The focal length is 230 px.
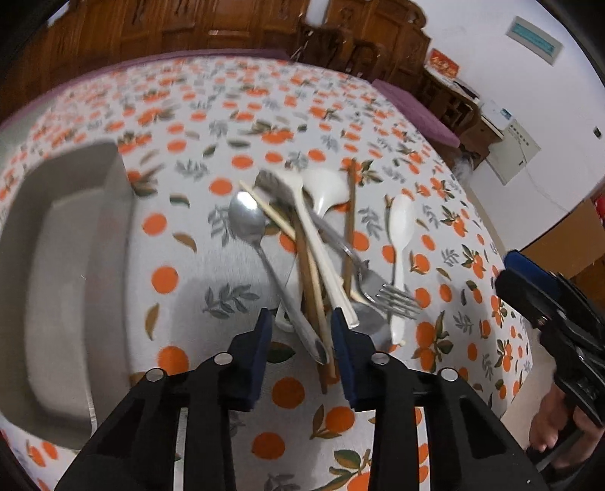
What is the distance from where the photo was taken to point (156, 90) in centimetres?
25.2

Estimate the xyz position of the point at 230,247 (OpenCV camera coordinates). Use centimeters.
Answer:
(-5.4, -0.7, 17.0)

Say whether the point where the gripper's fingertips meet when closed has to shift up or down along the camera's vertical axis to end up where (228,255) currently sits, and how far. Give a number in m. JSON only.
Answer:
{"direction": "up", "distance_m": 0.036}

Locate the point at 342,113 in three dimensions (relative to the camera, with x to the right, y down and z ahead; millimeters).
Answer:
(68, -245, 338)

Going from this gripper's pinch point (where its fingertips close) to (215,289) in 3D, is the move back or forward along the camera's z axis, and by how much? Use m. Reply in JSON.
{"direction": "forward", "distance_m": 0.021}

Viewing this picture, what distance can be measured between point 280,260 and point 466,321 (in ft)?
0.705

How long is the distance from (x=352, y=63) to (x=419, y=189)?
719 millimetres

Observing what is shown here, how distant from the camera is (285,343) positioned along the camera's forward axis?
0.489ft

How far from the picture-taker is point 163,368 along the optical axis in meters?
0.116

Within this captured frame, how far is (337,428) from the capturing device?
12.8cm

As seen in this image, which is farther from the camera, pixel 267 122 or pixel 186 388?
pixel 267 122

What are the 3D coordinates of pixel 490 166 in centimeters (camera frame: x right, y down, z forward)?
(136.1, -65.2, 117.1)

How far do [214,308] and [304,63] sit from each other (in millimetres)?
984

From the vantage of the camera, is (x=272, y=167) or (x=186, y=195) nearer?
(x=186, y=195)

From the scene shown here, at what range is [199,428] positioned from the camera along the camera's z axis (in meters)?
0.045

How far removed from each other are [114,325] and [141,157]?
0.176 metres

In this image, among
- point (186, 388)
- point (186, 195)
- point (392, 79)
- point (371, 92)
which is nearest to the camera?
point (186, 388)

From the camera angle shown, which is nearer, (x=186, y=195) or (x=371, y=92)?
(x=186, y=195)

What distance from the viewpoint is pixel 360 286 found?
7.26 inches

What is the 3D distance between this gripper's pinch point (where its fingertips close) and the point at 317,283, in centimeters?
3.1

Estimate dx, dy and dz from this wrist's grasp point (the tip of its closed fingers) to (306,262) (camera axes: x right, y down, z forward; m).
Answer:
(0.003, -0.031, 0.034)

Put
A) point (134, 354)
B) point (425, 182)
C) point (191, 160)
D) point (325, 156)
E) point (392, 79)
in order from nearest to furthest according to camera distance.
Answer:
point (134, 354) < point (191, 160) < point (325, 156) < point (425, 182) < point (392, 79)

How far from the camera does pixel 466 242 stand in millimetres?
273

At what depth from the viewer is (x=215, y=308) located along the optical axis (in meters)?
0.146

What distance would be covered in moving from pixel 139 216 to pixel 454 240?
1.164ft

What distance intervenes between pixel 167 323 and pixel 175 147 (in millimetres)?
182

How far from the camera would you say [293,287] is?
0.548 feet
